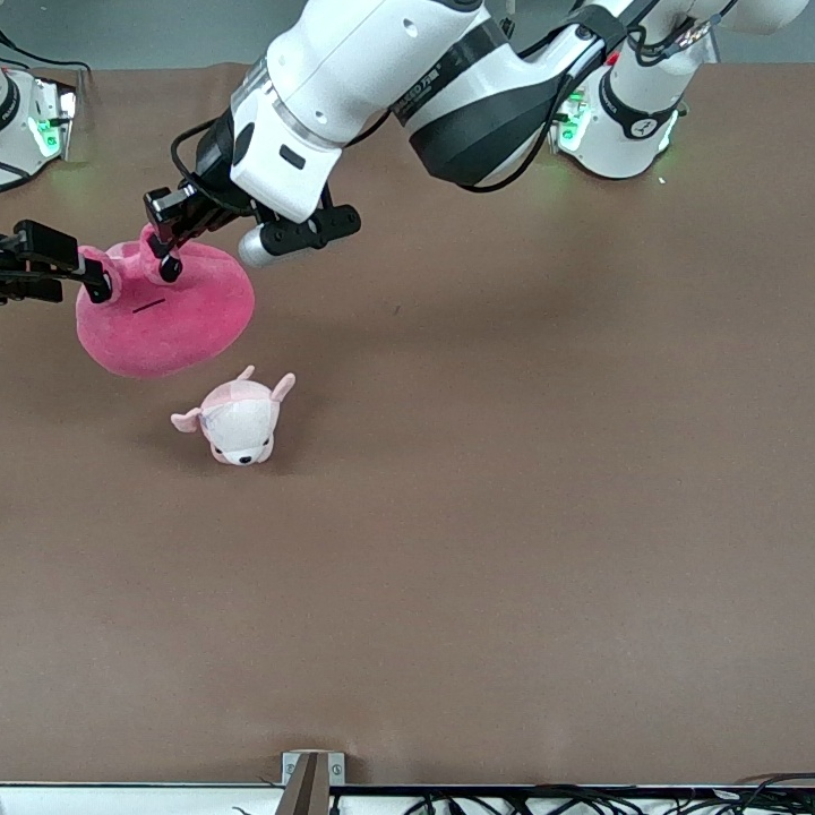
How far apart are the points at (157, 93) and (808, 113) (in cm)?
117.0
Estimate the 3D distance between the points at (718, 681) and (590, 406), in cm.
40.9
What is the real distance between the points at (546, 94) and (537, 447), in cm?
66.2
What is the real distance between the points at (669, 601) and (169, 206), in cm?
86.7
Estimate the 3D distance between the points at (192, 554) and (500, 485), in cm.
45.7
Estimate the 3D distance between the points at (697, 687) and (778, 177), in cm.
87.1
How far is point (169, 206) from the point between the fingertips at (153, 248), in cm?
10.9
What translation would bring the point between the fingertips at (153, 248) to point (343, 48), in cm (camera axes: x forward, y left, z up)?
-23.6, -16.7, 7.5
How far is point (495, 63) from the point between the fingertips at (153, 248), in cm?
34.1
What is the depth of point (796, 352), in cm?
116.4
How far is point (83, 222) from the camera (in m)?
1.263
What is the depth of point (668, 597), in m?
1.038
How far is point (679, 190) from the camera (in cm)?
126.2
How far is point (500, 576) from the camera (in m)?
1.048
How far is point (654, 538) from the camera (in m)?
1.063
